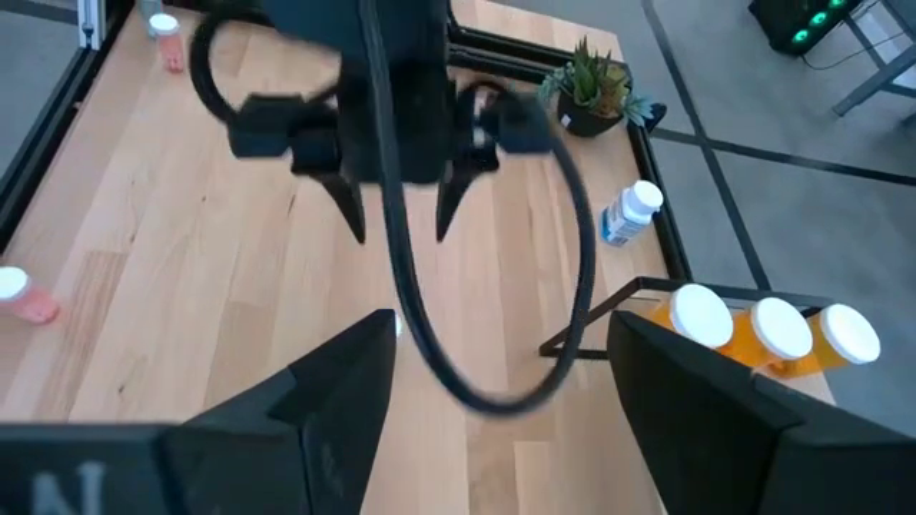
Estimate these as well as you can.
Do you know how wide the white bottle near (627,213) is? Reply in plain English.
Just about 46 mm.
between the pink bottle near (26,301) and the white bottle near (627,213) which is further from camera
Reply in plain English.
My answer is the white bottle.
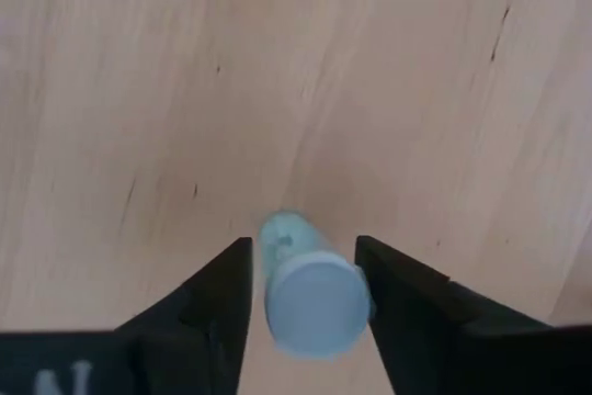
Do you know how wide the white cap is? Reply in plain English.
Just about 24 mm.
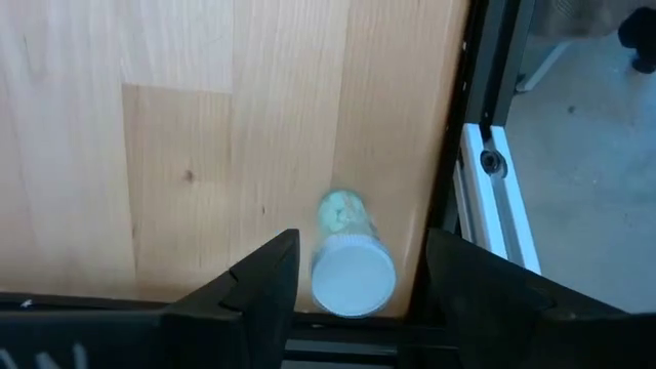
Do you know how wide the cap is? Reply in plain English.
Just about 25 mm.
